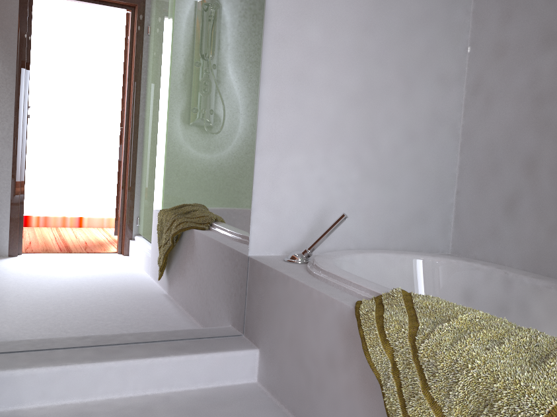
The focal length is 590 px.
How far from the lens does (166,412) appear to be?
1.94 metres

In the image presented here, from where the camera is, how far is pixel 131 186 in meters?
2.13

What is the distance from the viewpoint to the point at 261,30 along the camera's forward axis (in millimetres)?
2268

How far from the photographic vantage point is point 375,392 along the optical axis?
153 centimetres

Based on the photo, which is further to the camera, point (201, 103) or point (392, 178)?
point (392, 178)

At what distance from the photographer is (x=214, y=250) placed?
7.51 ft

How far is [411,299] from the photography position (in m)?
1.55

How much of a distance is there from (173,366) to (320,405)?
23.3 inches

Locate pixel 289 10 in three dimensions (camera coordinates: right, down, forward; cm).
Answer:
(4, -79, 233)

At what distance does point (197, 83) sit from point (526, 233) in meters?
1.46

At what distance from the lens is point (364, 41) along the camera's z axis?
2485mm

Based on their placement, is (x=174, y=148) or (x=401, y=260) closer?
(x=174, y=148)

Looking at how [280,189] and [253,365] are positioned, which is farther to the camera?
[280,189]

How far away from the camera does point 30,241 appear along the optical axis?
6.61 feet

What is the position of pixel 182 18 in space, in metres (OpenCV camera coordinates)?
(-0.35, -0.70, 2.14)

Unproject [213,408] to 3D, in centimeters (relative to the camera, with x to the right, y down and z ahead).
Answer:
(-22, 67, 199)

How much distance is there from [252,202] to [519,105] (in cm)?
120

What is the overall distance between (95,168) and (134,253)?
34 centimetres

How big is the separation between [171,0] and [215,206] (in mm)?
772

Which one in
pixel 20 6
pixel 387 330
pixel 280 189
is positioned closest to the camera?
pixel 387 330

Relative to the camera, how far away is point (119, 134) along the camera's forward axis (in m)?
2.09

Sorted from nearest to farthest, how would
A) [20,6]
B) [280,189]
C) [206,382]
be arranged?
[20,6]
[206,382]
[280,189]

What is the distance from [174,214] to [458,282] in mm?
1188
